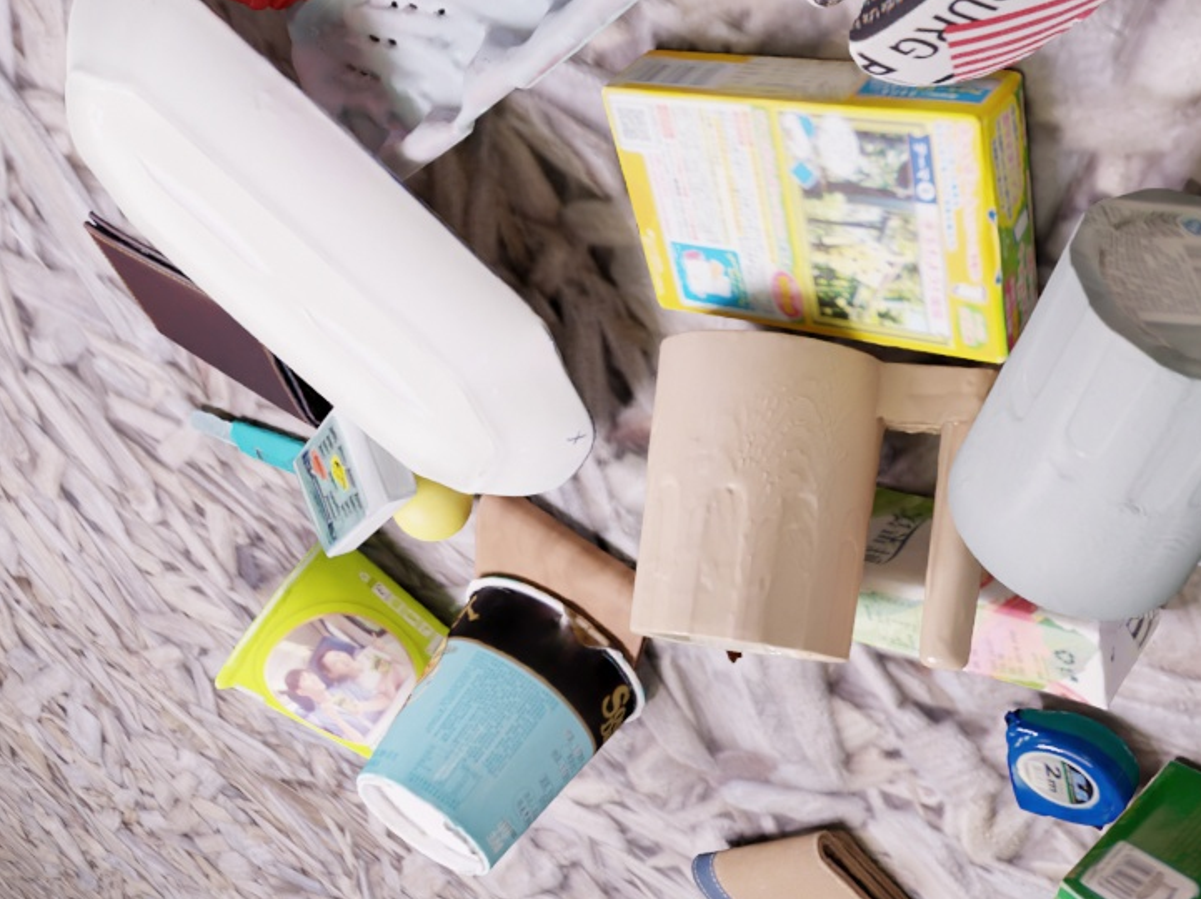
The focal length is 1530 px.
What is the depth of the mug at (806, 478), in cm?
53.3
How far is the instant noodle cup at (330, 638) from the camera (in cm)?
86.0
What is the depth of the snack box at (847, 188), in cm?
49.9
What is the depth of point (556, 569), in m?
0.764
